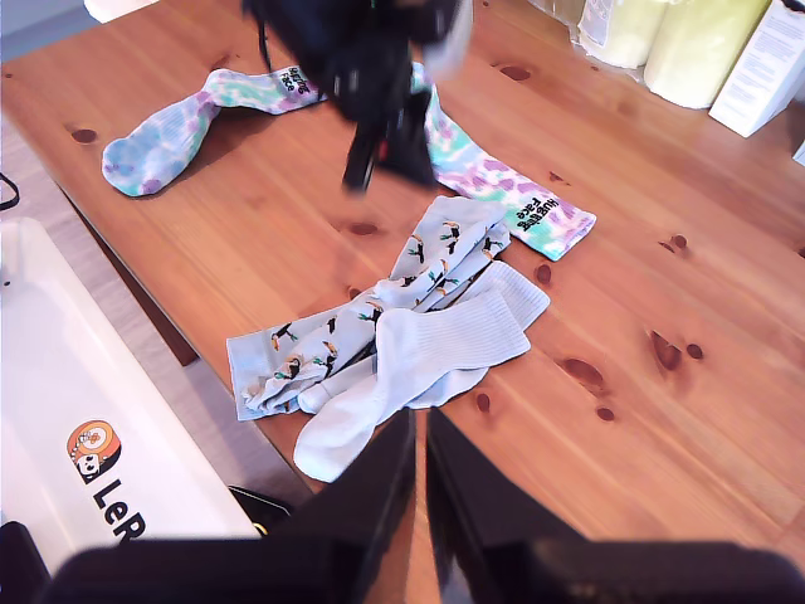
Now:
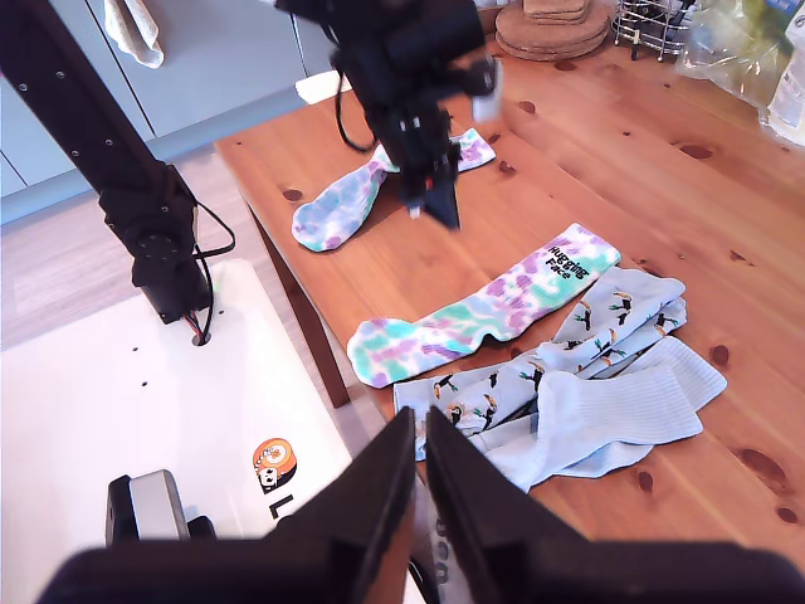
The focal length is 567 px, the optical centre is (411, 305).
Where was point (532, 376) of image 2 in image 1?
[371, 317]
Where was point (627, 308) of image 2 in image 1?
[455, 237]
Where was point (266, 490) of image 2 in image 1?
[87, 479]
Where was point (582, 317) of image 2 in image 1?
[416, 251]
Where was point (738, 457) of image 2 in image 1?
[563, 367]
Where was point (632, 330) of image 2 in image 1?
[462, 257]
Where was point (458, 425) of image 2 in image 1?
[298, 378]
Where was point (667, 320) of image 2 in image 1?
[493, 243]
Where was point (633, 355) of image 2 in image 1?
[465, 282]
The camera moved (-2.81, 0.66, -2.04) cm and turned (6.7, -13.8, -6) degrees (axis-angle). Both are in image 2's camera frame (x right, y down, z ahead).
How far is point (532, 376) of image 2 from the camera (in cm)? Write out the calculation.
In image 1: (371, 317)
Lens distortion: small
Without the rotation = (371, 317) rotated by (-6.7, 13.8, 6) degrees = (504, 387)
Parallax in x = 504 − 532 = -28 px
Pixels from centre = 504 − 411 = 93 px
Depth = (focal length × move right − pixels from centre × move ahead) / parallax = (567 × (-2.81) − 93 × (-2.04)) / (-28) = (-1593.27 − (-189.72)) / (-28) = -1403.55 / (-28) = 50.1 cm
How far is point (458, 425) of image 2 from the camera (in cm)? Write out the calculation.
In image 1: (298, 378)
Lens distortion: small
Without the rotation = (298, 378) rotated by (-6.7, 13.8, 6) degrees = (425, 440)
Parallax in x = 425 − 458 = -33 px
Pixels from centre = 425 − 411 = 14 px
Depth = (focal length × move right − pixels from centre × move ahead) / parallax = (567 × (-2.81) − 14 × (-2.04)) / (-33) = (-1593.27 − (-28.56)) / (-33) = -1564.71 / (-33) = 47.4 cm
